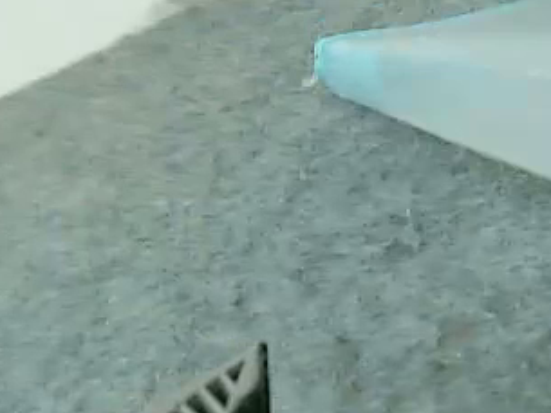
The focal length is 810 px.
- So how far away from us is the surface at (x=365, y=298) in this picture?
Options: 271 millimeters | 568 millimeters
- 271 millimeters
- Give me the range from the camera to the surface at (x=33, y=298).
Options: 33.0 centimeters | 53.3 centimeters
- 33.0 centimeters
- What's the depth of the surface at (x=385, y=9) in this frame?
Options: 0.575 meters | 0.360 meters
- 0.360 meters
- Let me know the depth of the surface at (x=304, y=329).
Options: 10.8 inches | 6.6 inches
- 10.8 inches
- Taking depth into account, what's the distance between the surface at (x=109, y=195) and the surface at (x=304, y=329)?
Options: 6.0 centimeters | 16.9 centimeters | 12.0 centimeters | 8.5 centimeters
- 12.0 centimeters
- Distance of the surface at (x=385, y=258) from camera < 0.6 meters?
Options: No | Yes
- Yes
